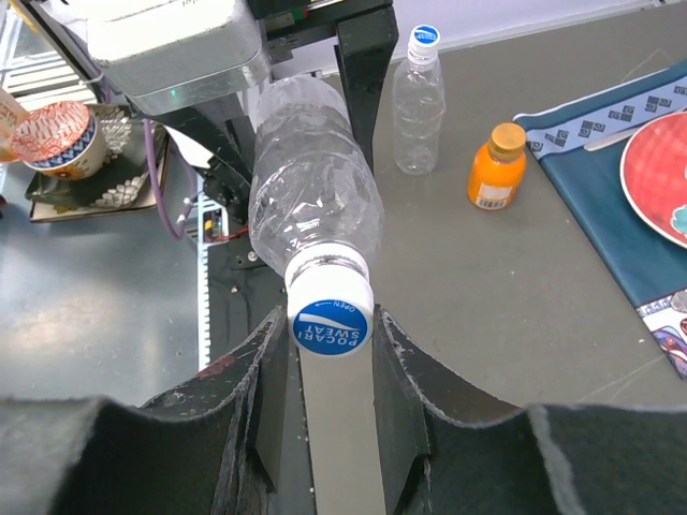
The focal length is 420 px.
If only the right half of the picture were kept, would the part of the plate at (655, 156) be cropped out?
No.
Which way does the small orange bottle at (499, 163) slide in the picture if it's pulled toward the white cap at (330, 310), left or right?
Left.
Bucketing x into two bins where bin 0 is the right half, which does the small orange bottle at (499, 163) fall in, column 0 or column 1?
Column 0.
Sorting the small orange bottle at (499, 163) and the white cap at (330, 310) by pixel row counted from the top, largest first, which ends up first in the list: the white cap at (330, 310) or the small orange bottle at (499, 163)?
The white cap.
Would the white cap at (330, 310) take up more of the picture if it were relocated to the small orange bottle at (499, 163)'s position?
No.
